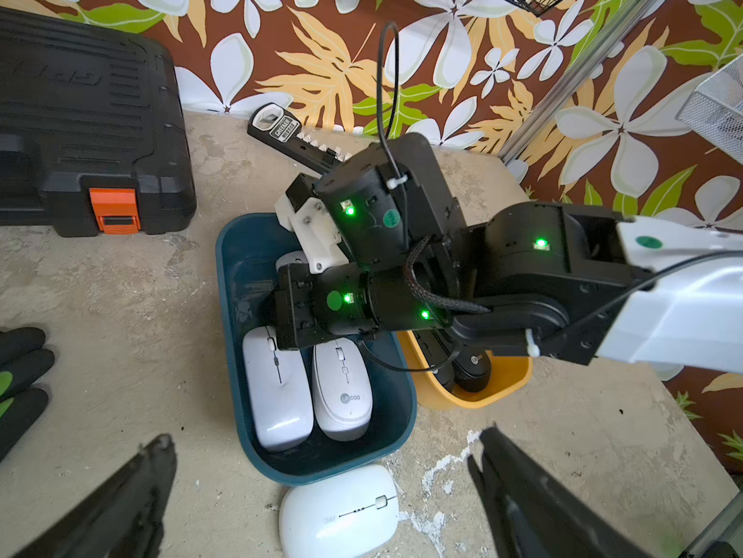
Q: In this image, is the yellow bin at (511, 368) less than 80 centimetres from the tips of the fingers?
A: Yes
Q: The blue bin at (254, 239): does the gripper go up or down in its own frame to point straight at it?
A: down
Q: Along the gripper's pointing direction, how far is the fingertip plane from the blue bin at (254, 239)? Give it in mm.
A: 267
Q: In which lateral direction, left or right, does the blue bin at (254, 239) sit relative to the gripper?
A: left
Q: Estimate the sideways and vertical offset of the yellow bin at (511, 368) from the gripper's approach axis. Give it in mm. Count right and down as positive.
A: [221, 185]
